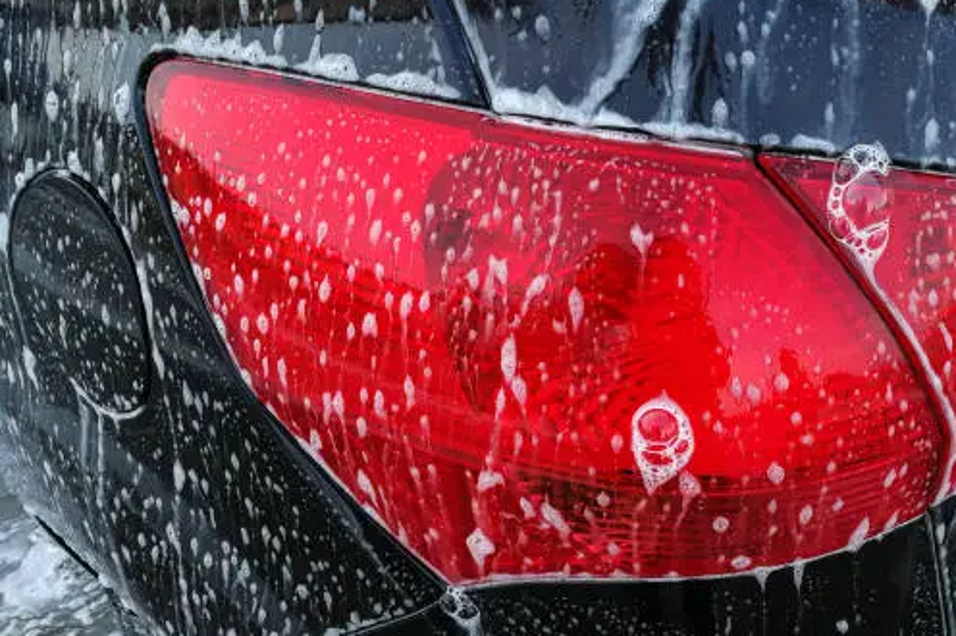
**Question:** what depth is the tail light lens near column 548, row 330 at
Reply in plain English.
**Answer:** About 82.1 centimetres from the camera.

